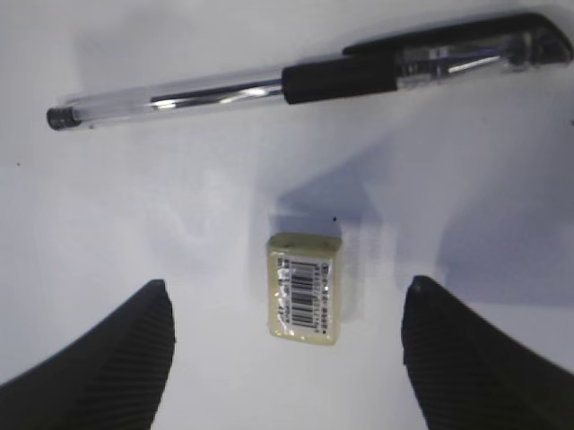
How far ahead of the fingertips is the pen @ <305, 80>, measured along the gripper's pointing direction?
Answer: 1.9 cm
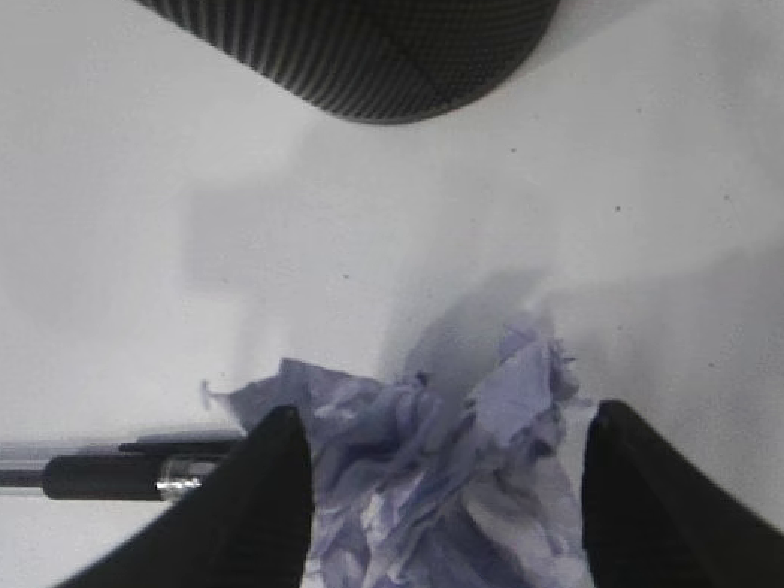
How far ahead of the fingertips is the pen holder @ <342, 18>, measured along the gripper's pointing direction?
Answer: 1.0 cm
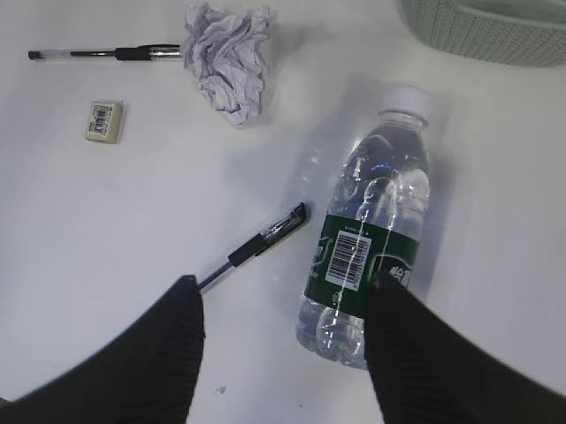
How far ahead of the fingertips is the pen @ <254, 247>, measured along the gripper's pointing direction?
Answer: 17.3 cm
